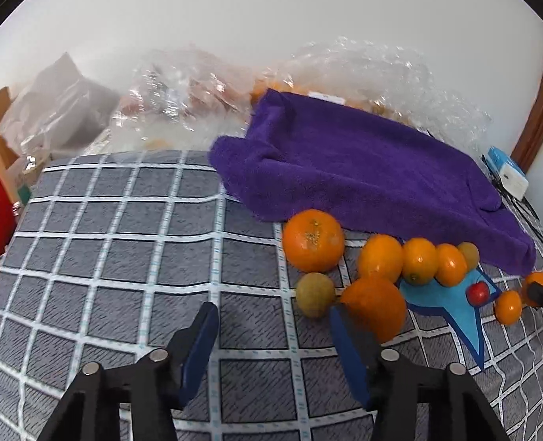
distance point (261,138) and the purple towel at (357,161)
In cm, please.

About 12 centimeters

How far into the scene is the grey checked cloth at (120,248), counting from the camera in cm?

About 15 centimeters

Measure the straight-line distance from point (83,239) to point (266,215). In cm, please.

About 14 centimeters

Camera-to-green-yellow fruit at (316,294) range in cm?

About 13 centimeters

What is the depth value of the large orange at (375,307) in cm?

About 11 centimeters

From where the camera is, is the purple towel at (357,161) the more distant one compared to point (277,211)?

Yes

